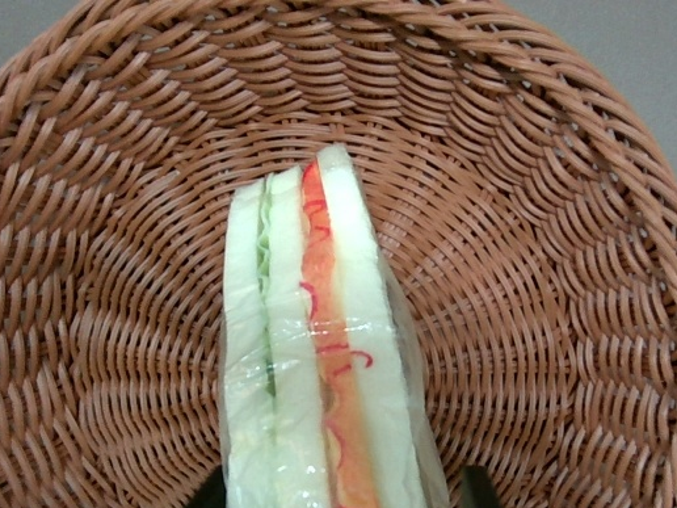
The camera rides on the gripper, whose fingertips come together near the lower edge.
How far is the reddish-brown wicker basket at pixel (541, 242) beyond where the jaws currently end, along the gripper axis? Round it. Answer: 6 centimetres from the fingertips.
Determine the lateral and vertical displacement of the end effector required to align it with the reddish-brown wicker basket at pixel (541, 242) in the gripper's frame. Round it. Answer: Move the gripper 7 centimetres right and 8 centimetres up.
